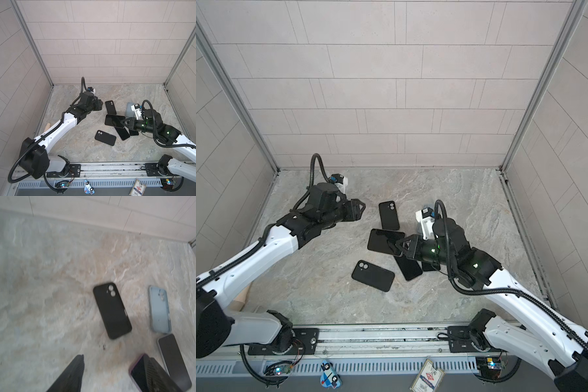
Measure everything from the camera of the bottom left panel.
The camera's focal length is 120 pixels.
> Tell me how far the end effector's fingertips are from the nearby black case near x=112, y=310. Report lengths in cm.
Approximately 24.8 cm.
